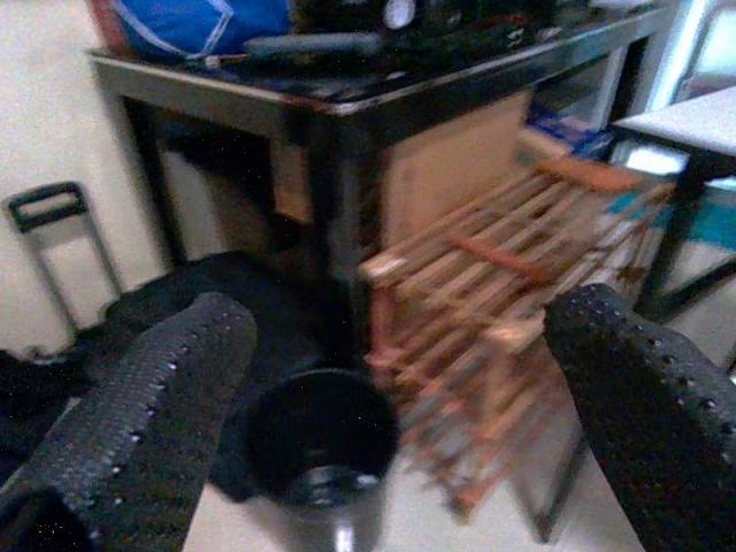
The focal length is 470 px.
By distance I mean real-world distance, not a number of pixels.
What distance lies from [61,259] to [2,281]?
4.46 inches

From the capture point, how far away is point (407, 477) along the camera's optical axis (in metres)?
0.850

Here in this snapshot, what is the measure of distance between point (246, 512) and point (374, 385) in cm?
33.4

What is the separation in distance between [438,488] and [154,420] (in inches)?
34.27

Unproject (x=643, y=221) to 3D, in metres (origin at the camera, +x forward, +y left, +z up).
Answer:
(0.814, -0.486, 0.082)

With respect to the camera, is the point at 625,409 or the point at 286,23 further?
the point at 286,23

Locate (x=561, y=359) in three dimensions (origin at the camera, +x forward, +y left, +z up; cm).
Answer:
(9.9, -4.2, -2.0)

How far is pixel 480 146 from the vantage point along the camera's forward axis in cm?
85.7

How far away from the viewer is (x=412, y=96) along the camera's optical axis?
59.3 centimetres

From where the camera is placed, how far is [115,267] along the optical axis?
3.606 ft

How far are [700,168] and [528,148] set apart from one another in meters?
0.656

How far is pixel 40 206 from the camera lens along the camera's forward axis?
941 millimetres

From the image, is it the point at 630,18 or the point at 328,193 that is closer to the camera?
the point at 328,193

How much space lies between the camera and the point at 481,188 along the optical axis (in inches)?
36.38

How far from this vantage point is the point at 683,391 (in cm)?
6.5

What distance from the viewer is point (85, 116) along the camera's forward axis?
3.236 ft

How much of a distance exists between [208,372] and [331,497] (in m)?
0.828

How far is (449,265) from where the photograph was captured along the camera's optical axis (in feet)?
2.161

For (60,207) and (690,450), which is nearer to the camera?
(690,450)

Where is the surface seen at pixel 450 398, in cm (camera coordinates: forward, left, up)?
(68.2, -12.1, -19.2)

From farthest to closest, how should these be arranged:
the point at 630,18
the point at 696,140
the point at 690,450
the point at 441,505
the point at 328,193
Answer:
the point at 630,18 → the point at 441,505 → the point at 328,193 → the point at 696,140 → the point at 690,450

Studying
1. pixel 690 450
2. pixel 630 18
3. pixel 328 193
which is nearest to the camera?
pixel 690 450

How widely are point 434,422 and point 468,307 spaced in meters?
0.442
